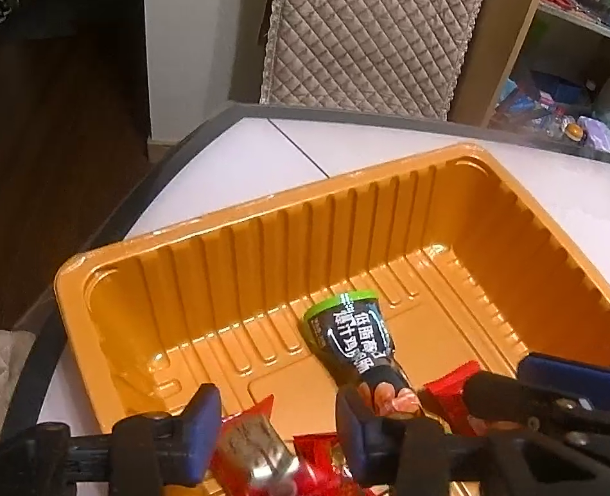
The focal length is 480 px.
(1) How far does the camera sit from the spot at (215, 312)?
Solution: approx. 10.0 in
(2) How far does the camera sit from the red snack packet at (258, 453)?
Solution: approx. 7.6 in
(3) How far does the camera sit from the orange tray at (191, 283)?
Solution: approx. 9.3 in
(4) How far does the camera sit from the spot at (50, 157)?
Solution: approx. 54.5 in
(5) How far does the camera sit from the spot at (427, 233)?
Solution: approx. 12.7 in
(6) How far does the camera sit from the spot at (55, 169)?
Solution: approx. 53.0 in
